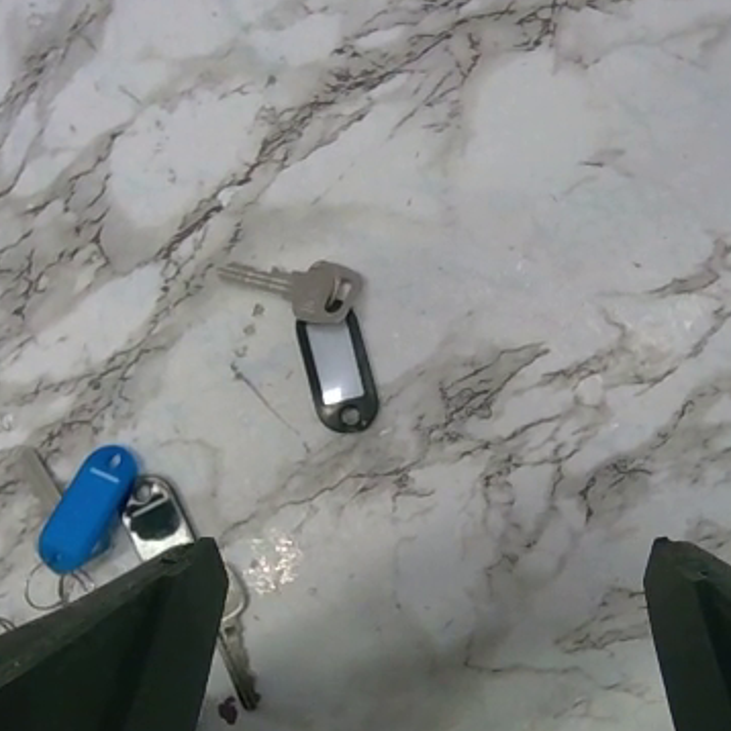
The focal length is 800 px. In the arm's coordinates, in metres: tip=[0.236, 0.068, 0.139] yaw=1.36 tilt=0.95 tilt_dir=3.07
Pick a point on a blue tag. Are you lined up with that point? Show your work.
Blue tag: at (72, 538)
Spot straight below the gripper: (518, 543)
Gap right in the picture ~ -0.156 m
Gap up in the picture ~ 0.003 m
Picture right, in the arm's axes = (cos(yaw), sin(yaw)) = (cos(1.36), sin(1.36)) = (0.209, 0.978)
Picture up, in the arm's axes = (-sin(yaw), cos(yaw)) = (-0.978, 0.209)
Move = gap right * picture right + gap up * picture up = -0.156 * (0.209, 0.978) + 0.003 * (-0.978, 0.209) = (-0.036, -0.152) m
New position = tip + move = (0.236, 0.068) + (-0.036, -0.152) = (0.200, -0.084) m
Distance to move = sqrt((-0.036)**2 + (-0.152)**2) = 0.156 m
Lined up (within 0.02 m)? 0.156 >= 0.02, so no
